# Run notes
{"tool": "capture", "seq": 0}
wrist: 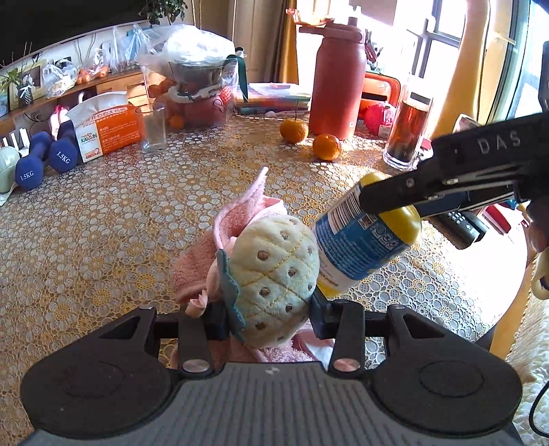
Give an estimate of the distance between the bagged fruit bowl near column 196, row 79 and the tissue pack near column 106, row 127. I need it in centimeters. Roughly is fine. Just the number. 19
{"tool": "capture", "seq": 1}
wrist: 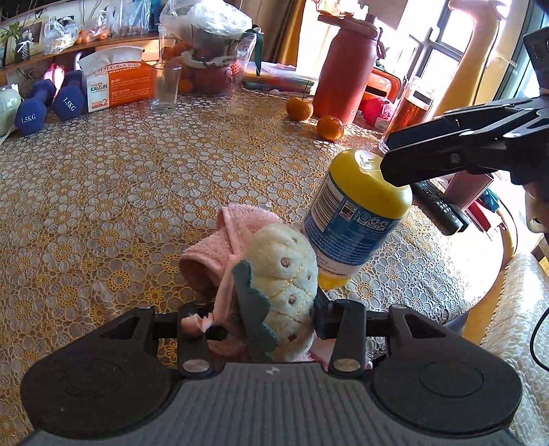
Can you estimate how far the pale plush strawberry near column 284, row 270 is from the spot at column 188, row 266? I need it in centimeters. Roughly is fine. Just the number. 8
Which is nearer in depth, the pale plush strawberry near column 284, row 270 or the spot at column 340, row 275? pale plush strawberry near column 284, row 270
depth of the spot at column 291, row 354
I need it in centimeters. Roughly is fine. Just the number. 11
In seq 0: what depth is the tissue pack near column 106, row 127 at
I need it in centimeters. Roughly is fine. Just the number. 36
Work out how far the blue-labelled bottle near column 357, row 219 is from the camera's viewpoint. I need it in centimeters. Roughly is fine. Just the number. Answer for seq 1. 15
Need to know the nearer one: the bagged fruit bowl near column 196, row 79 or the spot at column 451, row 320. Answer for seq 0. spot at column 451, row 320
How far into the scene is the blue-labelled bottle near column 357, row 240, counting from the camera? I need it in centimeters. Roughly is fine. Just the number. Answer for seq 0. 16
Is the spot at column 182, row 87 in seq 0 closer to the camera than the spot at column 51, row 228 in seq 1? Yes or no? No
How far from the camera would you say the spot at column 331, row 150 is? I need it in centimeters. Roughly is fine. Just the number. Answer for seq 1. 41
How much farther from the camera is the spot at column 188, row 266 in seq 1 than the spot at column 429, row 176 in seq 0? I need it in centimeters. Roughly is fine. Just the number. 6
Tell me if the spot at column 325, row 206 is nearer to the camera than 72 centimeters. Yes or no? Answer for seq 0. Yes
